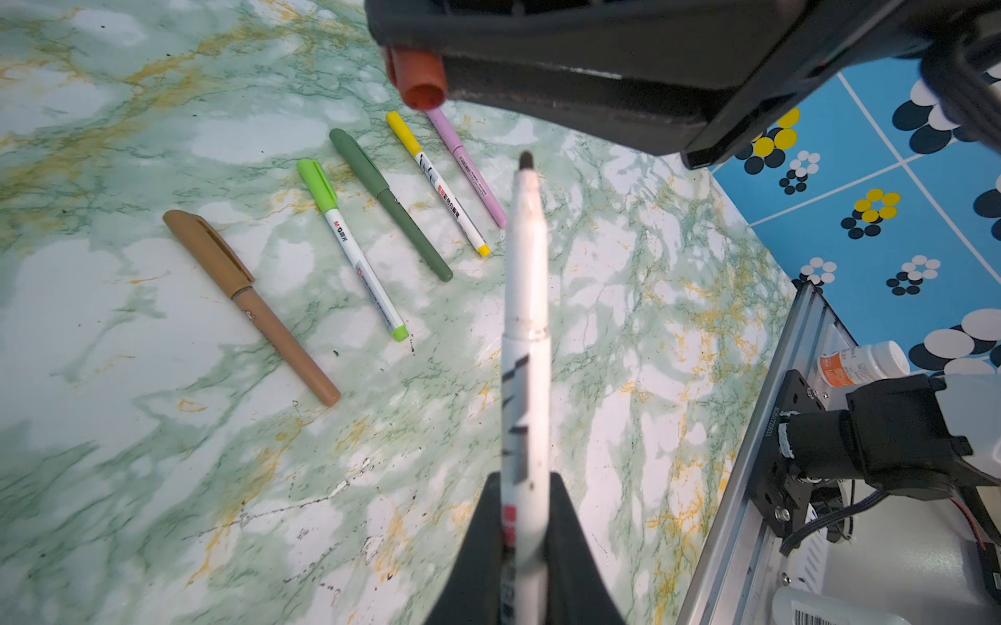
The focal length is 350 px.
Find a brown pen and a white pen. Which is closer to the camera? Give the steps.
Brown pen: pixel (199, 237), depth ≈ 20.2 cm
White pen: pixel (526, 257), depth ≈ 7.2 cm
Comparison: 7.2 < 20.2
Closer: white pen
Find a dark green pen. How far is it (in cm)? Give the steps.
Location: (349, 150)
Endpoints: (333, 129), (450, 279)
Span in the image = √((450 - 333)² + (279 - 129)²) = 190 px
True span ≈ 13.8 cm
Distance from the camera = focal length · true span / span in the image = 350 · 13.8 / 190 = 25.4 cm
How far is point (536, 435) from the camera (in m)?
0.07
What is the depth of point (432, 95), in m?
0.08
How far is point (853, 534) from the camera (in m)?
0.40
